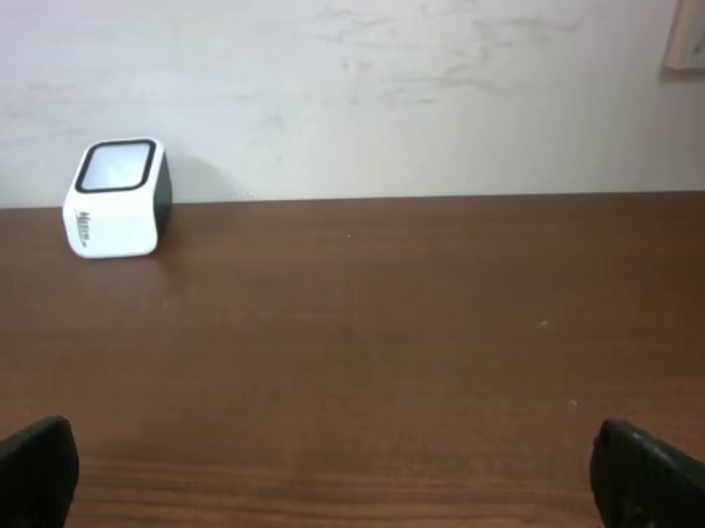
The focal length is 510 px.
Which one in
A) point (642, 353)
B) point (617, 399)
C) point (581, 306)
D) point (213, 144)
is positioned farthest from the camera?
point (213, 144)

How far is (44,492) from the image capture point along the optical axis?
83 mm

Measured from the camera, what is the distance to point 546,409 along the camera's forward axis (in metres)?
0.330

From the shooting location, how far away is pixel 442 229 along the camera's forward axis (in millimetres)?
552

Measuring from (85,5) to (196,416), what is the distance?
1.505ft

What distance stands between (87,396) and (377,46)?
43.6 centimetres

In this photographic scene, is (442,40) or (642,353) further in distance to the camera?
(442,40)

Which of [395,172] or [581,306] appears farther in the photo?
[395,172]

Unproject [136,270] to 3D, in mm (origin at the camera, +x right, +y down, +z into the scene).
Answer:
(-212, 6, 492)

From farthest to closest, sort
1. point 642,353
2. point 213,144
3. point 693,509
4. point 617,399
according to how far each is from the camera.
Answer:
point 213,144
point 642,353
point 617,399
point 693,509

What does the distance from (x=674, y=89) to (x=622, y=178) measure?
0.108m

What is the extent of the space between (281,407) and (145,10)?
0.445m

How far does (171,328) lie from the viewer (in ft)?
1.341

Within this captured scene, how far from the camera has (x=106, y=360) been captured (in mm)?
377

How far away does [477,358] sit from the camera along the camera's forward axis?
1.222ft

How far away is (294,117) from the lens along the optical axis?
1.913ft

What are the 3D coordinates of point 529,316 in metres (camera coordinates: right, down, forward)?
(0.141, 0.041, 0.416)

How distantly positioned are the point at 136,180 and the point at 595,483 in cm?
50.9

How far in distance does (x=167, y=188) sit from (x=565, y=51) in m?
0.462

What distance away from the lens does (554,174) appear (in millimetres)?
618

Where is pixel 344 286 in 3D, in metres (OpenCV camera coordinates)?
(-0.008, 0.020, 0.458)

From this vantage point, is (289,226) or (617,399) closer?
(617,399)

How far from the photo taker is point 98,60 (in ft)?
1.802
